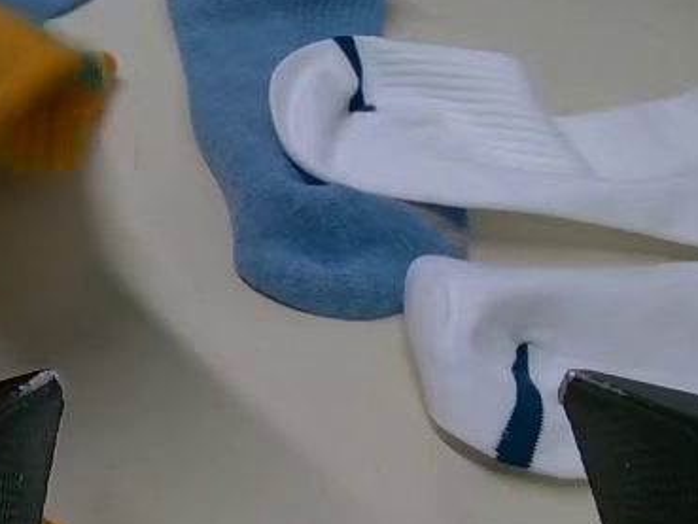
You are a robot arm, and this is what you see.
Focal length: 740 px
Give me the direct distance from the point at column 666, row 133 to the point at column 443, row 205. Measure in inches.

4.2 inches

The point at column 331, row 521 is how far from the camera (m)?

0.154 meters

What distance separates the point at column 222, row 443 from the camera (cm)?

16.1 centimeters

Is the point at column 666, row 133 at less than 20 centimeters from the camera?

no

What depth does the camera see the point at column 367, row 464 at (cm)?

16.6 centimeters

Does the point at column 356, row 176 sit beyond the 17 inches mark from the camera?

no

